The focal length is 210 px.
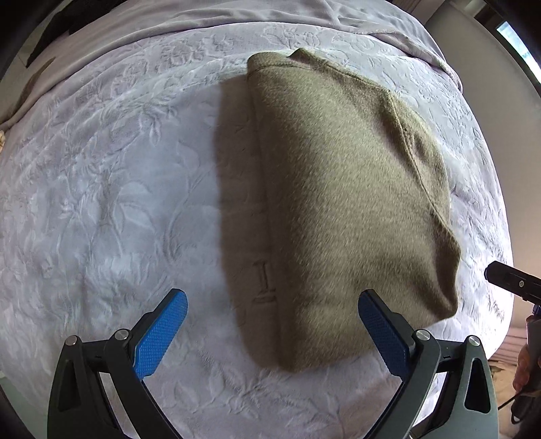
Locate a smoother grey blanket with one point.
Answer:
(202, 20)

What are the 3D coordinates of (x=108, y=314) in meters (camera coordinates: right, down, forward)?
(-0.158, 0.084, 0.145)

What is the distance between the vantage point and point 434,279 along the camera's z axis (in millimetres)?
156

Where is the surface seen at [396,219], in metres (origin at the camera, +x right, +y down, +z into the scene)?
(0.107, -0.008, 0.151)

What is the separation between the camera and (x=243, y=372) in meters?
0.144

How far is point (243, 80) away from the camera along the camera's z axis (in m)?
0.174

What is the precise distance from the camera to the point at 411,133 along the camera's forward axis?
0.534 ft

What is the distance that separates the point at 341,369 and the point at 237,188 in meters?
0.181

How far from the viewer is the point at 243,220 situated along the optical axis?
17.2 cm

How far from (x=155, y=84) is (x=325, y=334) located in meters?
0.294

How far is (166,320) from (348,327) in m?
0.130

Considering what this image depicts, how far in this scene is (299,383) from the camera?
140 mm

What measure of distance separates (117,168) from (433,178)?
0.332 metres

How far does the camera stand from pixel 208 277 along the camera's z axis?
0.532 ft

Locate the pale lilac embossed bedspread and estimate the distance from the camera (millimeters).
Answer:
(101, 202), 156 millimeters

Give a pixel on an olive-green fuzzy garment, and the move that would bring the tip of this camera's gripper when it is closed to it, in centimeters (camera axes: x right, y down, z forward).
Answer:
[344,202], offset (5.4, -5.3, 0.9)

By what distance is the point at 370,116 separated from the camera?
0.165 m
